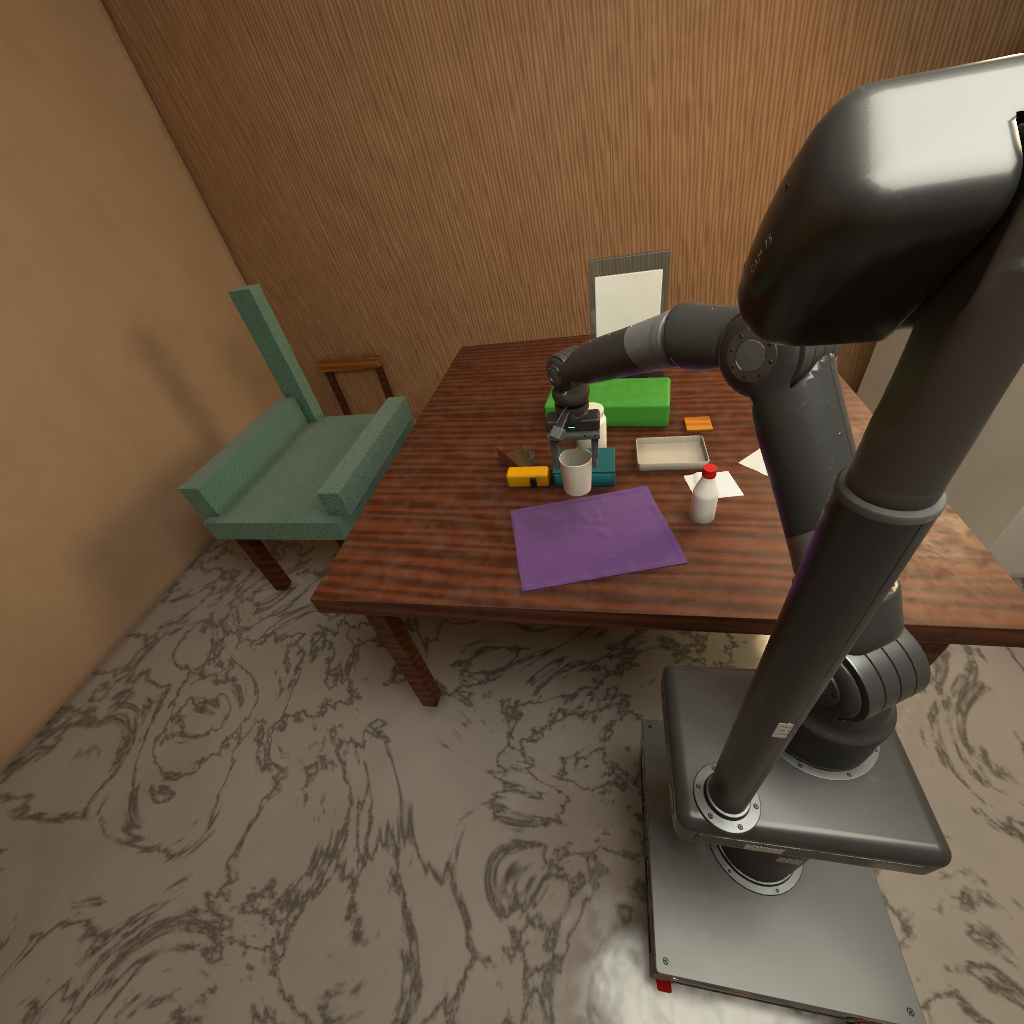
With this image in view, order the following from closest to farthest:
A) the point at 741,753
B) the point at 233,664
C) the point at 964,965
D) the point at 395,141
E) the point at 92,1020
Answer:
the point at 741,753 → the point at 964,965 → the point at 92,1020 → the point at 233,664 → the point at 395,141

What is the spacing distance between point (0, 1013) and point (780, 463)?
235.2 centimetres

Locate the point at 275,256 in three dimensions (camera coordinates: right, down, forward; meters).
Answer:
(-1.497, -1.618, 2.779)

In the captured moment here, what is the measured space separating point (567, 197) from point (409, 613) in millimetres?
2350

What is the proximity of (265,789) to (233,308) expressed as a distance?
9.146 feet

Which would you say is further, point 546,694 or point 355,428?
point 355,428

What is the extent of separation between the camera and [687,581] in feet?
3.29

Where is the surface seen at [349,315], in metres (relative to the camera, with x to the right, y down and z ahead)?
(-1.097, -1.326, 2.963)

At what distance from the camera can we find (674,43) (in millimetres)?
1906

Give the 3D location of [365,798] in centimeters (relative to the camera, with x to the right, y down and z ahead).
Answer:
(-49.1, 95.9, 147.0)

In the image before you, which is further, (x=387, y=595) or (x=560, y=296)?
(x=560, y=296)

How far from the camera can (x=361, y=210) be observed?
252.9cm

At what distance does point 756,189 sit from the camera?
86.21 inches

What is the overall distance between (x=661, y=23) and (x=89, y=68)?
2.62 meters

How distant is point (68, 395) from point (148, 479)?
0.49 m

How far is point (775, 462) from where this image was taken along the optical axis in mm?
522

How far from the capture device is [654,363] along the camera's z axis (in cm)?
63.8

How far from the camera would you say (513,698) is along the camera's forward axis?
164.6 centimetres

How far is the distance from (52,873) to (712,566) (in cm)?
229.2

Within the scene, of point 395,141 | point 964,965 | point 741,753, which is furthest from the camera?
point 395,141

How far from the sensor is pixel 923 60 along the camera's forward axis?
1.83m

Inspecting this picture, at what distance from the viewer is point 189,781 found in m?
1.60

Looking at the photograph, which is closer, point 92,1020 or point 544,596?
point 544,596
